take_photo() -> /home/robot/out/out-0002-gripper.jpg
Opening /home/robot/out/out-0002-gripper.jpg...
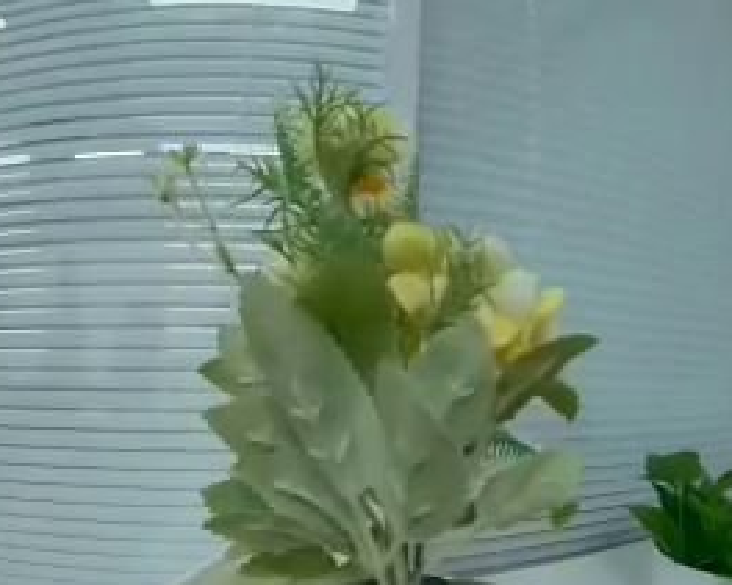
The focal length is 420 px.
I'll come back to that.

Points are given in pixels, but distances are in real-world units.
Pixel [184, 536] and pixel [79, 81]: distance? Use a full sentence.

Measured point to point, pixel [184, 536] and pixel [79, 81] are 19.8 inches apart.

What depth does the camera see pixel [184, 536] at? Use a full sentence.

Pixel [184, 536] is at a depth of 15.5 inches.

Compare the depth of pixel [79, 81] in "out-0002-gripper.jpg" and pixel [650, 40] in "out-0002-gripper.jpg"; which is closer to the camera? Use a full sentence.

Comparing pixel [79, 81] in "out-0002-gripper.jpg" and pixel [650, 40] in "out-0002-gripper.jpg", the smaller distance from the camera belongs to pixel [79, 81] in "out-0002-gripper.jpg".

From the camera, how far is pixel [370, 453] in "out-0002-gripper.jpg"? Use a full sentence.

The camera is separated from pixel [370, 453] in "out-0002-gripper.jpg" by 3.6 inches.

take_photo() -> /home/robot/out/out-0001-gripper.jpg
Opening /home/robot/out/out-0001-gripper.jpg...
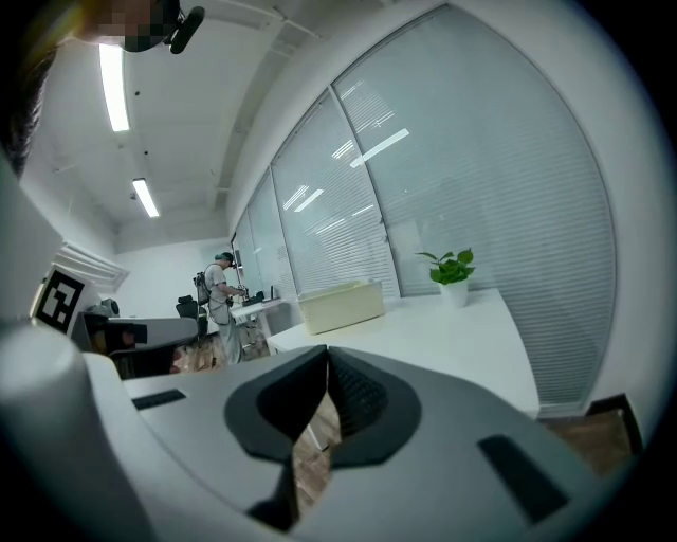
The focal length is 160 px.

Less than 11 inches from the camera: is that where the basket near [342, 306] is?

no

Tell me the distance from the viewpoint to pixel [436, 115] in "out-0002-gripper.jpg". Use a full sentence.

From where the picture was taken, pixel [436, 115] in "out-0002-gripper.jpg" is about 18.1 inches away.

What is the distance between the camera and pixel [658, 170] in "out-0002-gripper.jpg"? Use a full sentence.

The distance from the camera to pixel [658, 170] in "out-0002-gripper.jpg" is 20.0 inches.

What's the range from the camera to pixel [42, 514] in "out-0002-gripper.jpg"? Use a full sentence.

Pixel [42, 514] in "out-0002-gripper.jpg" lies at roughly 14.5 inches from the camera.

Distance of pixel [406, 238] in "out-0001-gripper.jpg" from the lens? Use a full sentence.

Pixel [406, 238] in "out-0001-gripper.jpg" is at a depth of 30.1 inches.

